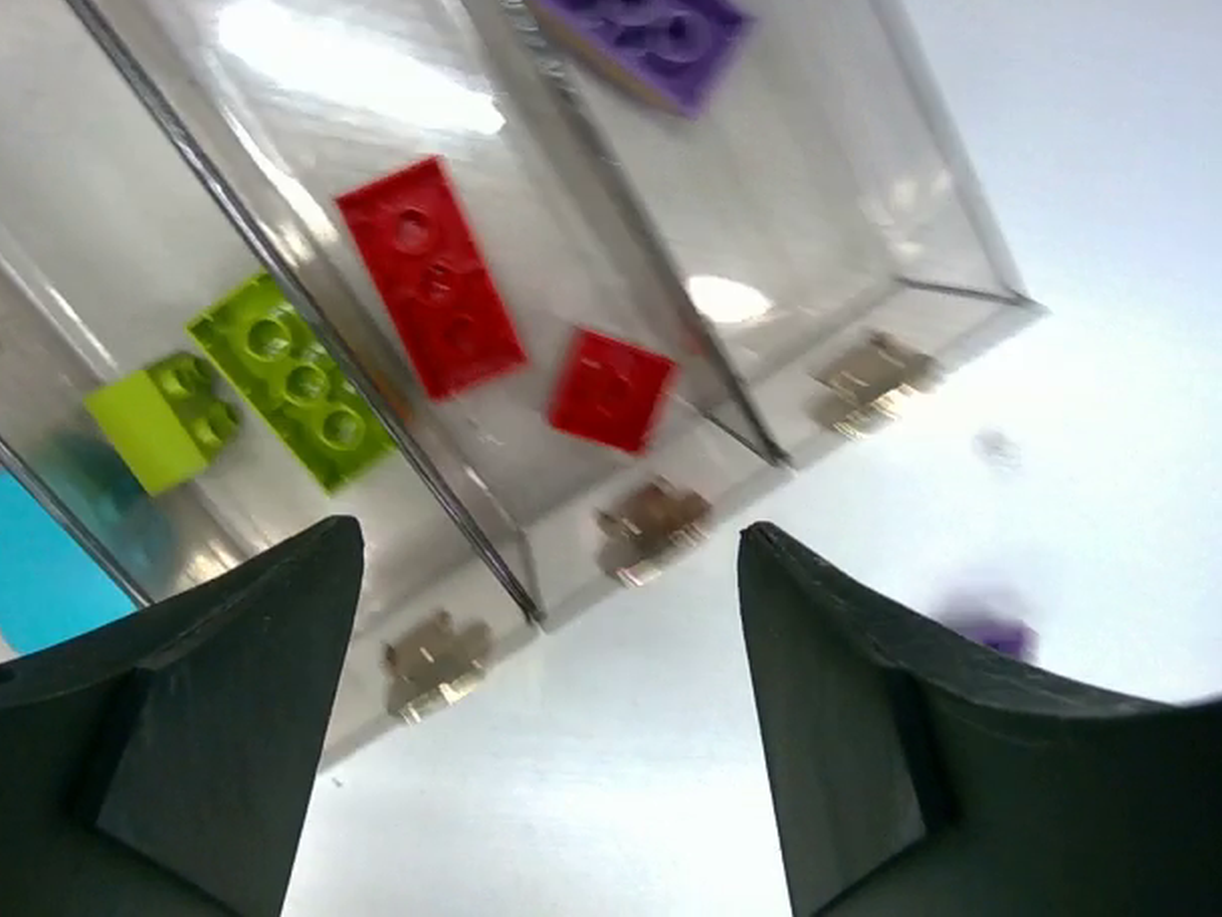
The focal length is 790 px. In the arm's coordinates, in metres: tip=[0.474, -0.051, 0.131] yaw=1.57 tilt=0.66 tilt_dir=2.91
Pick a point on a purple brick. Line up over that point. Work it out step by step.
Purple brick: at (632, 13)
Spot straight below the gripper: (498, 420)
Offset right in the image ≈ 0.035 m
Offset up in the image ≈ 0.113 m
Image right, in the arm's axes = (cos(yaw), sin(yaw)) = (cos(1.57), sin(1.57)) = (0.001, 1.000)
Image up, in the arm's axes = (-sin(yaw), cos(yaw)) = (-1.000, 0.001)
Move = offset right * image right + offset up * image up = 0.035 * (0.001, 1.000) + 0.113 * (-1.000, 0.001) = (-0.113, 0.035) m
New position = tip + move = (0.474, -0.051) + (-0.113, 0.035) = (0.361, -0.016) m
Length of the move = sqrt((-0.113)^2 + 0.035^2) = 0.118 m
Already lined up (within 0.02 m)? 0.118 >= 0.02, so no
